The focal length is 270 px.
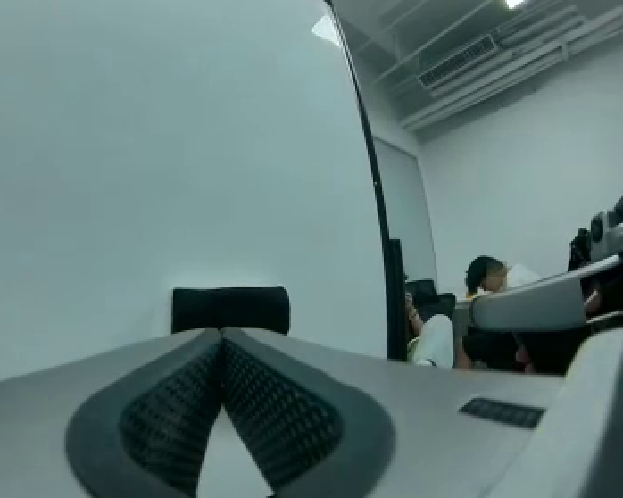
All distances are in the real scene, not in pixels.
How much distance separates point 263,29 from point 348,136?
0.219 m

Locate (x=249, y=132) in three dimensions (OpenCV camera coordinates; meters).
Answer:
(-0.067, -0.134, 0.286)

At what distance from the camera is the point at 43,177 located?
0.460 feet

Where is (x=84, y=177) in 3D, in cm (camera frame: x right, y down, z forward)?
(-18.5, -5.4, 16.5)

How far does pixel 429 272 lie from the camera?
10.068 ft

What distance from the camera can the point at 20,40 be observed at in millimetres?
107

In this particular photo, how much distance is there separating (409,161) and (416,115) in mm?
579

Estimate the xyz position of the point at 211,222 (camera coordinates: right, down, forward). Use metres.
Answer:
(-0.094, -0.024, 0.245)

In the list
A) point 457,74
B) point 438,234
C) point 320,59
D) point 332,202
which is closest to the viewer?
point 332,202

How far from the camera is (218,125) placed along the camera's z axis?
0.853ft

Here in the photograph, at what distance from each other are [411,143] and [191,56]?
3493mm

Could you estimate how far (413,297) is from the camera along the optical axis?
6.483 feet

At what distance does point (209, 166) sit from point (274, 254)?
0.116 metres

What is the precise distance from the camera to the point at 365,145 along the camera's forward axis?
17.51 inches

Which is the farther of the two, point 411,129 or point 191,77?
point 411,129

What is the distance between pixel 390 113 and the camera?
3043mm

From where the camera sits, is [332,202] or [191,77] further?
[332,202]

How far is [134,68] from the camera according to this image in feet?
0.640

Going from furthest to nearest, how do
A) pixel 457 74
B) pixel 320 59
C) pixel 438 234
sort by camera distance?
1. pixel 438 234
2. pixel 457 74
3. pixel 320 59

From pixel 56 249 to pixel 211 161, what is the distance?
0.557ft

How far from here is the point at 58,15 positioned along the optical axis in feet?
0.426

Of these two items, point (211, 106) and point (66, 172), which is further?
point (211, 106)

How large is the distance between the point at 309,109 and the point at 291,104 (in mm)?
34
